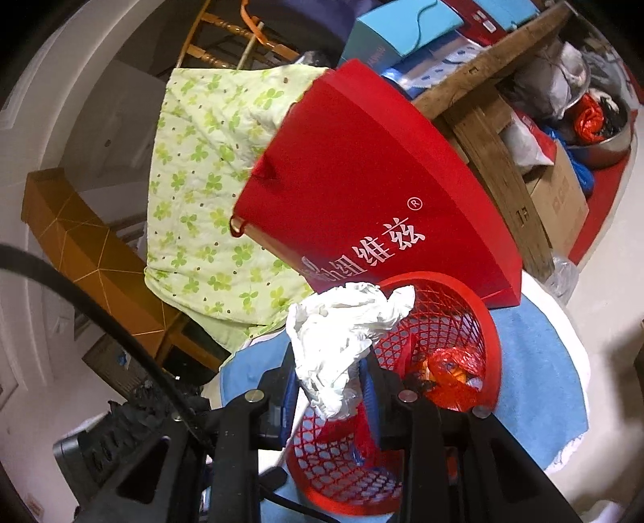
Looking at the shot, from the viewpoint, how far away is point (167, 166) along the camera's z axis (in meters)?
1.03

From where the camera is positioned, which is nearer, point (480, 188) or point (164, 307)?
point (480, 188)

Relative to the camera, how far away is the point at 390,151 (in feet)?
0.56

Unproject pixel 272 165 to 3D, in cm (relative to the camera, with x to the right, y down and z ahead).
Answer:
(-5.0, -11.0, 21.0)

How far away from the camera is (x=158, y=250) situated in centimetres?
120.6

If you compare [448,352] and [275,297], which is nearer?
[448,352]

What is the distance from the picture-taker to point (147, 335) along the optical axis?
116.1 cm

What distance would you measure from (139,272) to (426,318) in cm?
166.0

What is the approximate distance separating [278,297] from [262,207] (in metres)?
0.87

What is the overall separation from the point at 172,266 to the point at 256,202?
124.5cm

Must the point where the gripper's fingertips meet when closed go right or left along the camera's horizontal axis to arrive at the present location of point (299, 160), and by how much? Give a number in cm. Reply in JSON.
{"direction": "left", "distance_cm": 2.5}

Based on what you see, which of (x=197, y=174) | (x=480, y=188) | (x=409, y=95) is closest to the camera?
(x=480, y=188)

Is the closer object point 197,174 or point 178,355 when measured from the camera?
point 197,174

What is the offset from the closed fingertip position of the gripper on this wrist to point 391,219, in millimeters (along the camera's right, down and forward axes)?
(61, -97, 95)

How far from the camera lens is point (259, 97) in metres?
0.56

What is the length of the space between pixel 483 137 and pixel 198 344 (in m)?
1.52

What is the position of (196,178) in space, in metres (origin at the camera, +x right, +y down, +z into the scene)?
(-0.663, -0.534, 1.056)

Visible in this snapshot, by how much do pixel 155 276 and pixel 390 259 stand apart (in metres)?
1.46

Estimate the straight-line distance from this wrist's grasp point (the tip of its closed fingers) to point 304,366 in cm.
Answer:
3.2

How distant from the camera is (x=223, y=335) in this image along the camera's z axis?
1.36 m

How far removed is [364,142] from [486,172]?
1.137ft

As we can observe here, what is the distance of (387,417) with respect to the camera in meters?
0.07

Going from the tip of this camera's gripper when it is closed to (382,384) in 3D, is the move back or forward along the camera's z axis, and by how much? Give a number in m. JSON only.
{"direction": "back", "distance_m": 0.042}

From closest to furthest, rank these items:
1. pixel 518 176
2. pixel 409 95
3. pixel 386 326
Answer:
pixel 386 326, pixel 409 95, pixel 518 176

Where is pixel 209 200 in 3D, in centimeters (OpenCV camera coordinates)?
(-58.8, -41.7, 109.5)

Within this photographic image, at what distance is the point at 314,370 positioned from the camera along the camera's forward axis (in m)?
0.10

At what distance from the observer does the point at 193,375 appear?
1.28 m
